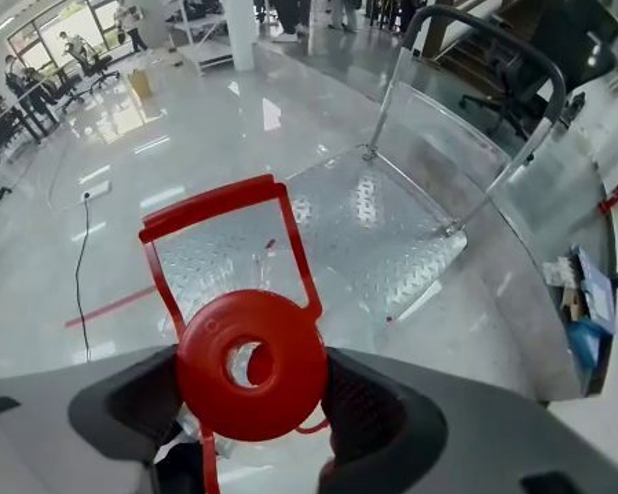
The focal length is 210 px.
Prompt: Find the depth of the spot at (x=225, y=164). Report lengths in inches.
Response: Its depth is about 42.5in.

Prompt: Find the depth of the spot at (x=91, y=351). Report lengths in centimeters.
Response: Roughly 51.8cm.

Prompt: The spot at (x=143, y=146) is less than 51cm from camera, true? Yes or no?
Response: No.

